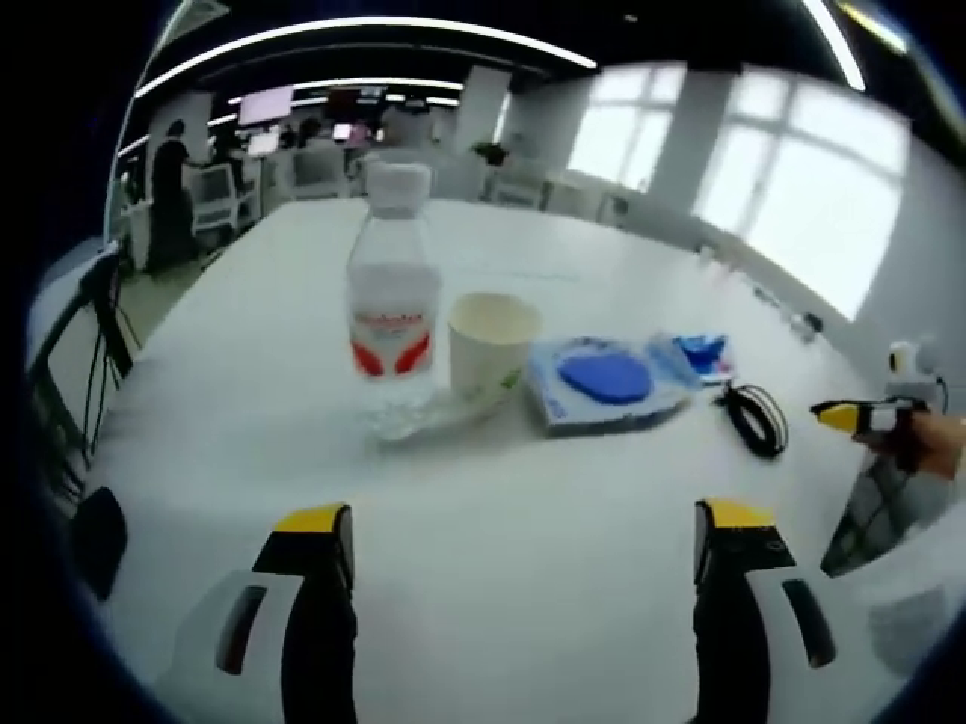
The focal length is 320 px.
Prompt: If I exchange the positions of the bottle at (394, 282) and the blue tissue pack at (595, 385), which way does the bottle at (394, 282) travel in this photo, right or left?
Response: right

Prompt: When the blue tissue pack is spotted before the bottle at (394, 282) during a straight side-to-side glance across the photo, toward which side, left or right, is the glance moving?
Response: left

